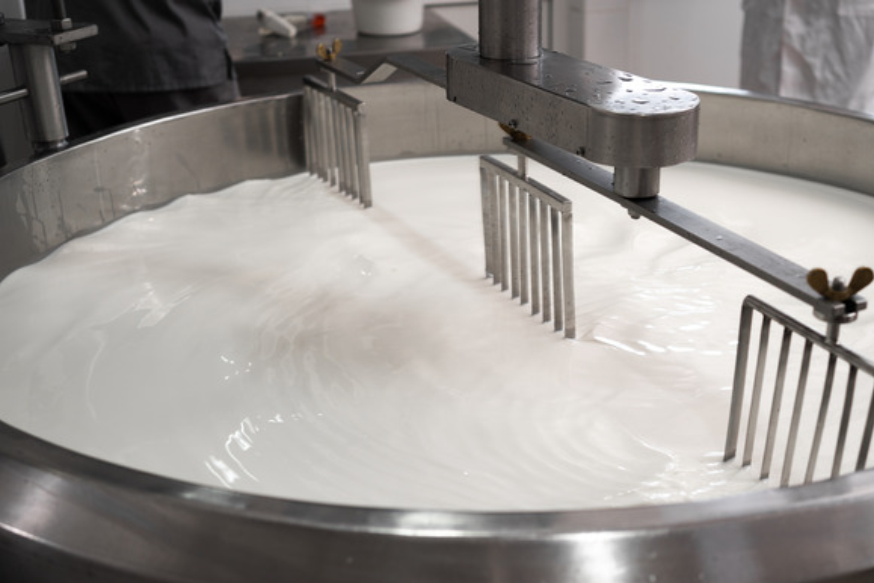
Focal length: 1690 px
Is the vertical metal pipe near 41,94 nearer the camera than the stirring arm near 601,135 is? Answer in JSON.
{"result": false}
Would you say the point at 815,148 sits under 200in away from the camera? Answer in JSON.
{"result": true}
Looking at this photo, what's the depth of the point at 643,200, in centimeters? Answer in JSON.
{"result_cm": 208.7}
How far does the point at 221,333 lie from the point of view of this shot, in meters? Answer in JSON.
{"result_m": 2.390}
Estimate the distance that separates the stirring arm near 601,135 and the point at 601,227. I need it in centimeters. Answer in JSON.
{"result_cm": 80.5}
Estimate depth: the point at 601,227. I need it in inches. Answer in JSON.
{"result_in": 110.3}
